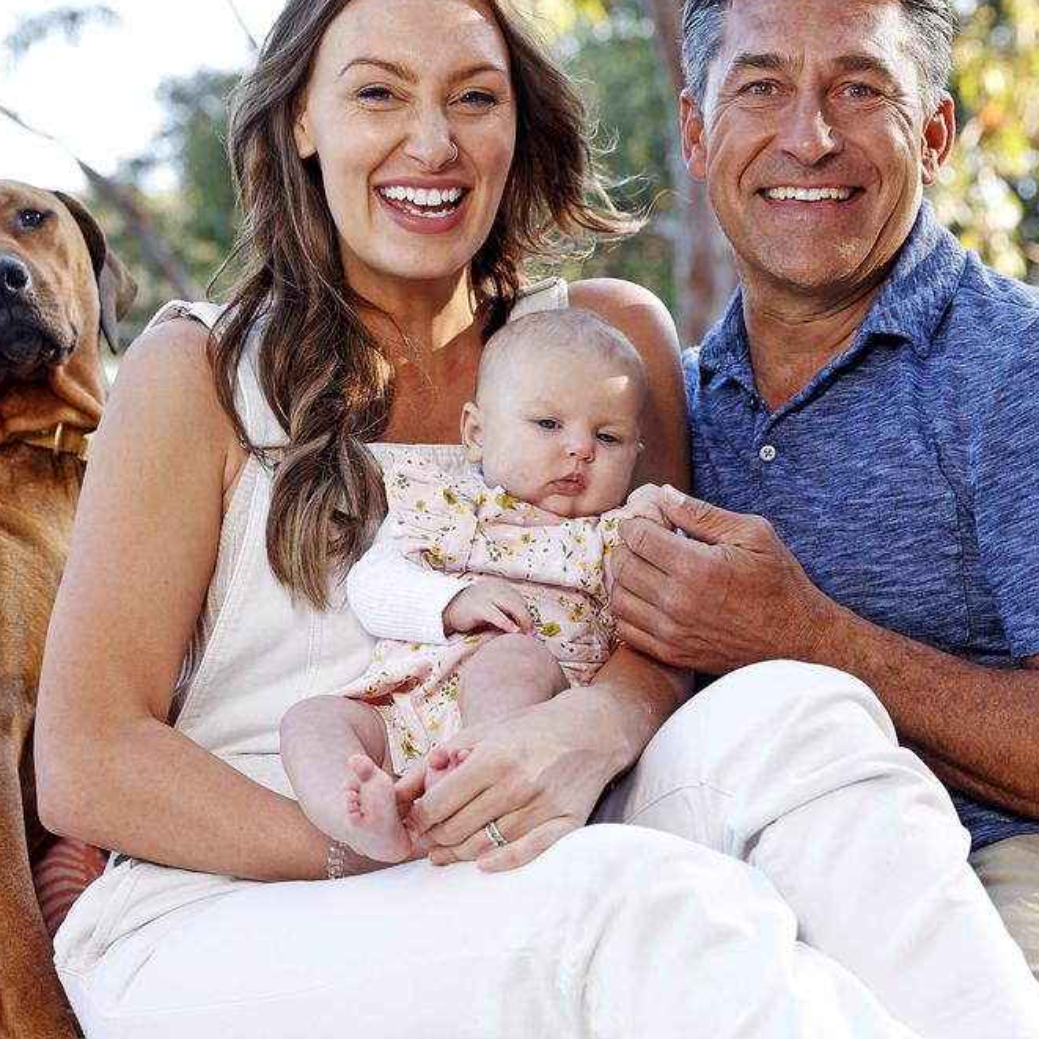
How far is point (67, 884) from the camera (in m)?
2.631
